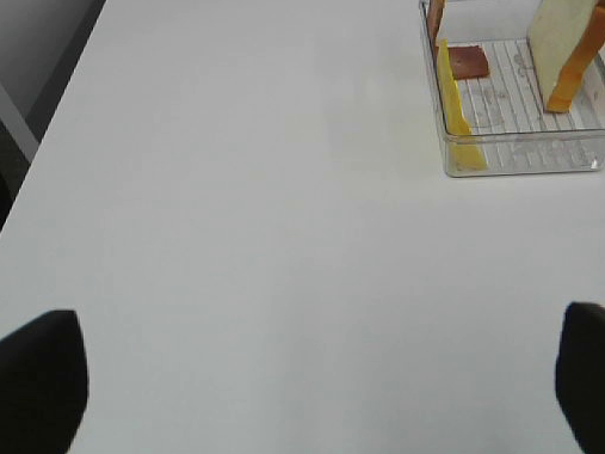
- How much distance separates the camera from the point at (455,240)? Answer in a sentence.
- The depth is 0.423 m.
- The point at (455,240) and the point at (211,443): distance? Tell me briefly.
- ~0.211 m
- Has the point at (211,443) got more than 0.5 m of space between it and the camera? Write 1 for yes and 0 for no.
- 0
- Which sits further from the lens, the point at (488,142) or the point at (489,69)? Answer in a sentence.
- The point at (489,69) is further away.
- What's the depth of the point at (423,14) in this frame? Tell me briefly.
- Estimated at 0.516 m.
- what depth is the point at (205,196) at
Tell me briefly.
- About 0.468 m from the camera.
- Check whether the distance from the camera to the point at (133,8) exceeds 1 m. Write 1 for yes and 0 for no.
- 0
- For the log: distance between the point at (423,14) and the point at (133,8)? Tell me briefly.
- ~0.321 m
